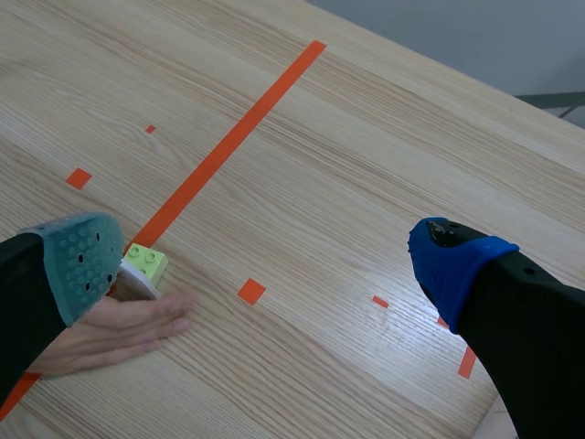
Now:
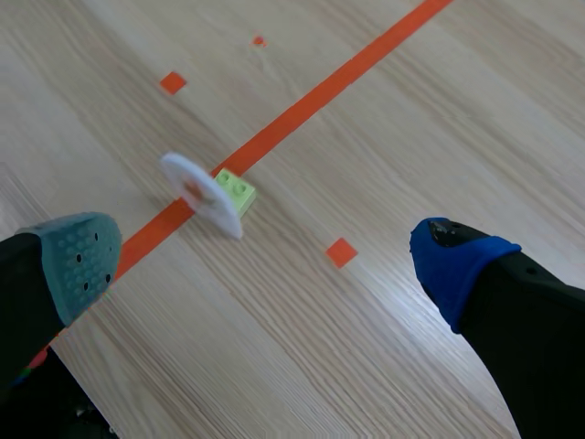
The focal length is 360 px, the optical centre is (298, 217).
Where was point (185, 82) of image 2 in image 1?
[90, 176]
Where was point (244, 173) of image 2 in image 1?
[154, 243]
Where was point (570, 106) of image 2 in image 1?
[415, 131]
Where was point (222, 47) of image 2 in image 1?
[119, 139]
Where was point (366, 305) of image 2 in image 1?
[281, 331]
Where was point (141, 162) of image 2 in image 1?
hidden
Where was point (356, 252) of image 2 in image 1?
[264, 288]
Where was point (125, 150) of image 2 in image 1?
hidden
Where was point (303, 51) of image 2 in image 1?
[191, 130]
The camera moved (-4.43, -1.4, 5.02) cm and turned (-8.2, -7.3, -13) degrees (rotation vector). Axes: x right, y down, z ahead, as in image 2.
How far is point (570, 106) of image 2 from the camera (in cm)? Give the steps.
In image 1: (415, 131)
Lens distortion: too large to triangulate
Depth ≈ 34.1 cm
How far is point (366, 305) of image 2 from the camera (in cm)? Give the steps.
In image 1: (281, 331)
Lens distortion: small
With the camera's turn undone = (281, 331) rotated by (8.2, 7.3, 13) degrees = (308, 275)
Parallax in x = 308 − 366 = -58 px
Pixels from centre = 308 − 298 = 10 px
Depth = (focal length × move right − pixels from centre × move ahead) ÷ parallax = (360 × (-4.43) − 10 × 5.02) ÷ (-58) = (-1594.8 − 50.2) ÷ (-58) = -1645 ÷ (-58) = 28.4 cm
